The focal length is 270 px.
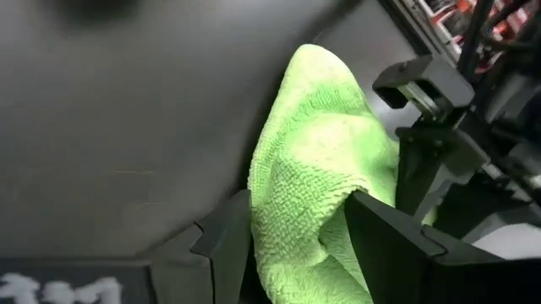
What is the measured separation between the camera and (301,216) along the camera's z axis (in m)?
0.106

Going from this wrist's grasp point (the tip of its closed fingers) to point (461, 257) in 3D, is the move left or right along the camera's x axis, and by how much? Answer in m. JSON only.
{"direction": "right", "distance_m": 0.029}

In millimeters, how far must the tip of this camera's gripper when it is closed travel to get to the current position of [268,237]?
22

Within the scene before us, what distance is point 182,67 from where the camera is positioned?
0.482ft

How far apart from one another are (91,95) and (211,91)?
0.058 m

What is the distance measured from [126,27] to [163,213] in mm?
97

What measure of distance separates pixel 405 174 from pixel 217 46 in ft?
0.497

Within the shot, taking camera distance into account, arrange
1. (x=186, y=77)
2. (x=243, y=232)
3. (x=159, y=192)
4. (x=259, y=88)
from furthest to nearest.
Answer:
(x=259, y=88) → (x=186, y=77) → (x=159, y=192) → (x=243, y=232)

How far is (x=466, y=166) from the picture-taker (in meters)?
0.184

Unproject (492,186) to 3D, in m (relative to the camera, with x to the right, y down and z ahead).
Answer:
(0.164, 0.025, 0.201)

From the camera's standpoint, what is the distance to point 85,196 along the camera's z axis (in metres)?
0.096

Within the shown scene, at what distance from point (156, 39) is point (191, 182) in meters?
0.082

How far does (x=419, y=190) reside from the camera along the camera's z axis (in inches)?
7.21

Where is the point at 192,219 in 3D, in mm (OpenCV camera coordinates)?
(-33, 28, 115)

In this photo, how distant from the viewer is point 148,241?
10.1 centimetres

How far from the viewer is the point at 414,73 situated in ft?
0.540

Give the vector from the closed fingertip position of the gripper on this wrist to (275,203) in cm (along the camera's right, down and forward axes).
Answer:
(-0.9, 0.3, 0.6)

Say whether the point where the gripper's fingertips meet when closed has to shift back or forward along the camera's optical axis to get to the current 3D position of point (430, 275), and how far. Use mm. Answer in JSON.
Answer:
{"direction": "back", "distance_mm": 52}

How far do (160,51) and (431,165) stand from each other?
0.184 m

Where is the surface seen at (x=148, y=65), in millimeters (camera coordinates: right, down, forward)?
(-61, -44, 135)

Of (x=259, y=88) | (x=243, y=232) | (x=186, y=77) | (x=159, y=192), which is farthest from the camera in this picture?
(x=259, y=88)

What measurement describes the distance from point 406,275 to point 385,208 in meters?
0.023

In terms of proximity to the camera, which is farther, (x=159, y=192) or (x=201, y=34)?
(x=201, y=34)

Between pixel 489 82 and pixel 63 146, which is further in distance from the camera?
pixel 489 82

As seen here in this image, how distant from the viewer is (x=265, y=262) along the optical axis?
11.7 cm

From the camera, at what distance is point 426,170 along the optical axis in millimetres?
186

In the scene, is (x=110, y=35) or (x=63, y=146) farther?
(x=110, y=35)
